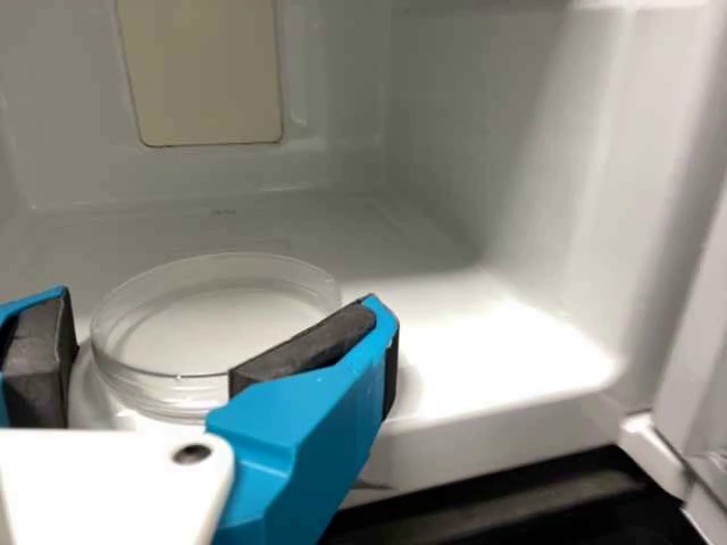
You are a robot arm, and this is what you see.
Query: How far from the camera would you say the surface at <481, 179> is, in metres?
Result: It's roughly 0.286 metres from the lens.
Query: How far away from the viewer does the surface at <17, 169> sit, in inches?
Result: Roughly 14.3 inches from the viewpoint.
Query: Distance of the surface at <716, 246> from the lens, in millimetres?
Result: It's roughly 154 millimetres from the lens.
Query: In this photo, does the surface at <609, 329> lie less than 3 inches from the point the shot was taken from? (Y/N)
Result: N.
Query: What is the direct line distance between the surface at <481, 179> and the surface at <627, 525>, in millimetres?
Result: The distance is about 177 millimetres.
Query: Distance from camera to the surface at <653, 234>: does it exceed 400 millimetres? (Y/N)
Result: N.
